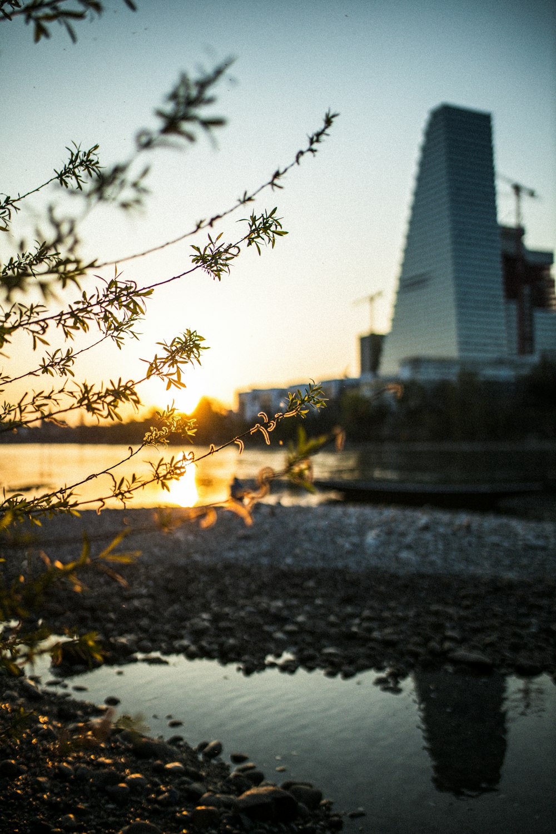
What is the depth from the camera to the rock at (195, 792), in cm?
571.9
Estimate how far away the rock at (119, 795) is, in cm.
546.9
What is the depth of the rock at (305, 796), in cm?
593.4
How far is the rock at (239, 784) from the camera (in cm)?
605.1
